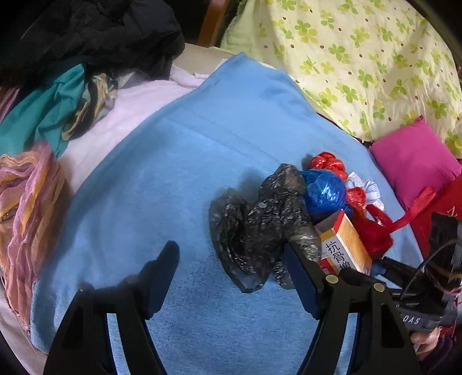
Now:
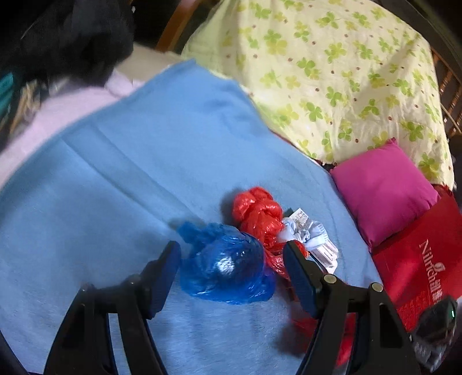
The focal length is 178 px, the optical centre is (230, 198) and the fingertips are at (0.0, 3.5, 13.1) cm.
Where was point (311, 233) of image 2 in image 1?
[367, 190]
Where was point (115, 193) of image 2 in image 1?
[235, 154]
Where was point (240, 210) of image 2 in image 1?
[317, 167]
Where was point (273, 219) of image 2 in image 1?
[340, 172]
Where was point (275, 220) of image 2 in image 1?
[342, 173]
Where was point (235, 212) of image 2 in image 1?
[316, 168]
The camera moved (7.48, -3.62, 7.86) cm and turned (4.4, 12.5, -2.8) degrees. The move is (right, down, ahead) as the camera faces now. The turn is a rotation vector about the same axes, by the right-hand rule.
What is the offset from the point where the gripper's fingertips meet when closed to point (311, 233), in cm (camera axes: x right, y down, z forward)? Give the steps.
Same point in image 1: (367, 190)
Lens distortion: too large to triangulate
Estimated depth: about 22.8 cm
Right of the camera: about 11.4 cm
Down from the camera: about 4.9 cm
From the fingertips = (right, down, depth) - fingertips = (11.4, 4.9, 22.8) - (0.0, 3.5, 13.1) = (11.4, 1.4, 9.7) cm
Would closing now pinch that exact spot? no
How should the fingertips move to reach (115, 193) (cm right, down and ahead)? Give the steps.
Same point in image 1: (235, 154)
Lens distortion: too large to triangulate
Estimated depth: about 15.6 cm
Right of the camera: about -11.9 cm
Down from the camera: about -0.6 cm
From the fingertips = (right, down, depth) - fingertips = (-11.9, -0.6, 15.6) - (0.0, 3.5, 13.1) = (-11.9, -4.1, 2.5) cm
Would closing now pinch that exact spot? no
